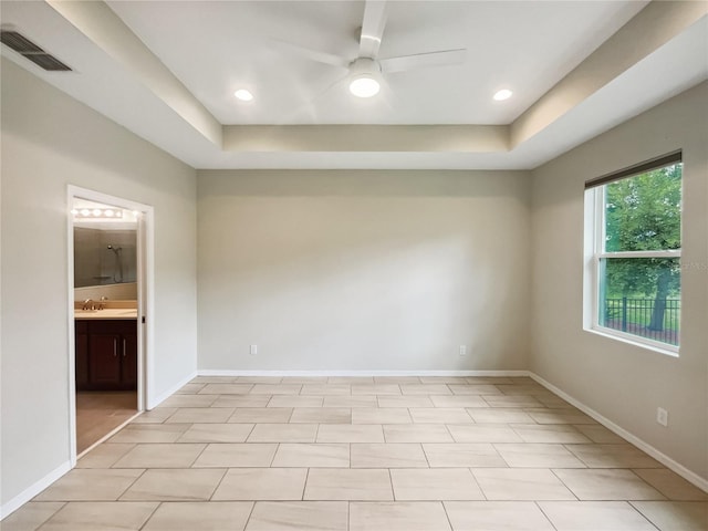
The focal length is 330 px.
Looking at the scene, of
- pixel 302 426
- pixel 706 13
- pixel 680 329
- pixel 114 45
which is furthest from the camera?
pixel 302 426

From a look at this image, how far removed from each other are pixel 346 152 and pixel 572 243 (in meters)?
2.60

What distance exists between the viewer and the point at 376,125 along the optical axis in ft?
11.5

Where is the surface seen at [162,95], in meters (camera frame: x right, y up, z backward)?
(-1.42, 1.26, -2.43)

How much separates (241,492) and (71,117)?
285cm

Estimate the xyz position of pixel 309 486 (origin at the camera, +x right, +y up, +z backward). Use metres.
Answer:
(-0.30, -1.47, -2.19)

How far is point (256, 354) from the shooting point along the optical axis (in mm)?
4305

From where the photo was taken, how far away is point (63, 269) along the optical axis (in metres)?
2.28

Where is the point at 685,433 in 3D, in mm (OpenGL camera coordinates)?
(2294, -1161, -2271)

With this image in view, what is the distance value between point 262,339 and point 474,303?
2.80 m

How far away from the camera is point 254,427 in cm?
297

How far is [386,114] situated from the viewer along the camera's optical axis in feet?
10.6

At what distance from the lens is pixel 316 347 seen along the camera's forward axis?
4301 mm

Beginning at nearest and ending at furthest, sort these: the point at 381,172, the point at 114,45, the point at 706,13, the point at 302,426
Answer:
the point at 706,13
the point at 114,45
the point at 302,426
the point at 381,172

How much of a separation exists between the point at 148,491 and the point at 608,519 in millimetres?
2842

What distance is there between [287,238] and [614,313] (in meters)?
3.64

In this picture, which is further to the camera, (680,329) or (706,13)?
(680,329)

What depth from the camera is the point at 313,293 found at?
4289mm

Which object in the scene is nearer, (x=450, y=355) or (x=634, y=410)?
(x=634, y=410)

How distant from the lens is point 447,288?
429cm

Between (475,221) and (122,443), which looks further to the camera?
(475,221)

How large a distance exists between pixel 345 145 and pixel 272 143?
0.79 metres

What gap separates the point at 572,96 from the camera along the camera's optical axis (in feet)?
8.30
